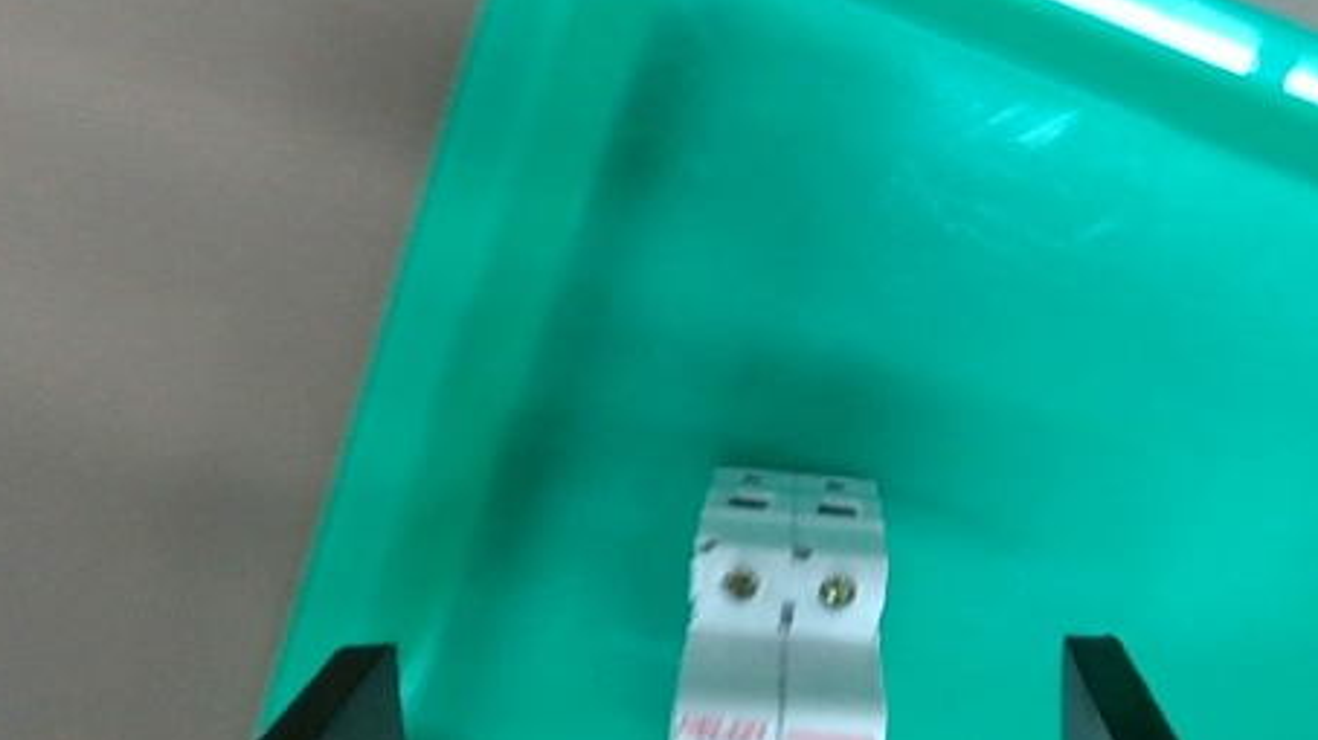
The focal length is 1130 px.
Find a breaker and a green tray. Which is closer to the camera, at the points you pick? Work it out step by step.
Breaker: at (785, 715), depth ≈ 18.5 cm
Green tray: at (1264, 425), depth ≈ 23.9 cm
Compare the depths: 18.5 < 23.9
Closer: breaker
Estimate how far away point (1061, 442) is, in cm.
24.1
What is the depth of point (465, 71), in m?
0.201
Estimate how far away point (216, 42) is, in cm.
22.7
